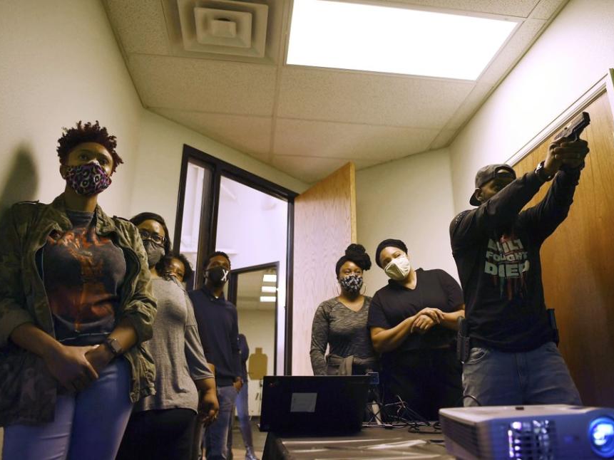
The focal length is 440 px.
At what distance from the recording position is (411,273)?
2260 mm

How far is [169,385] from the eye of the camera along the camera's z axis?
1.43 metres

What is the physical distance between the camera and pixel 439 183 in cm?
357

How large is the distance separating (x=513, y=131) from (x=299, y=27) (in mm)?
1371

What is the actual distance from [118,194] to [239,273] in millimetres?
3447

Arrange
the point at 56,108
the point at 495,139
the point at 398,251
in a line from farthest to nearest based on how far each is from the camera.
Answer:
the point at 495,139, the point at 398,251, the point at 56,108

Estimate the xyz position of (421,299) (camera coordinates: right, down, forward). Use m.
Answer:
(0.55, 0.33, 2.10)

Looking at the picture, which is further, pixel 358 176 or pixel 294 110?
pixel 358 176

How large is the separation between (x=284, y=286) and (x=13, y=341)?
11.5 ft

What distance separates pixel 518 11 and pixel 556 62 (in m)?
0.32

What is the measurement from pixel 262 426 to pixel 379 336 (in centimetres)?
94

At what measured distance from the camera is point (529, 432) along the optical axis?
627mm

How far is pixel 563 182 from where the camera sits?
145 cm

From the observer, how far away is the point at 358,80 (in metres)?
2.77

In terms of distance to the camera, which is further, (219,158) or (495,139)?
(219,158)

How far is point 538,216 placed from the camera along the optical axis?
5.04ft

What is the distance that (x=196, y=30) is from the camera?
2371 mm

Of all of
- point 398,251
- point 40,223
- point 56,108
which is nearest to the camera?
point 40,223

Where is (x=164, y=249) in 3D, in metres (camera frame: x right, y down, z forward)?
(-0.59, 0.08, 1.84)

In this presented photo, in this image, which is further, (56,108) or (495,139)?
(495,139)

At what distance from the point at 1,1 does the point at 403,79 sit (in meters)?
2.09

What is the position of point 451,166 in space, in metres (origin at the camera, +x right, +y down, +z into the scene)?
(1.17, -0.52, 3.55)

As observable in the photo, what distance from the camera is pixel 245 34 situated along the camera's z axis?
240 centimetres
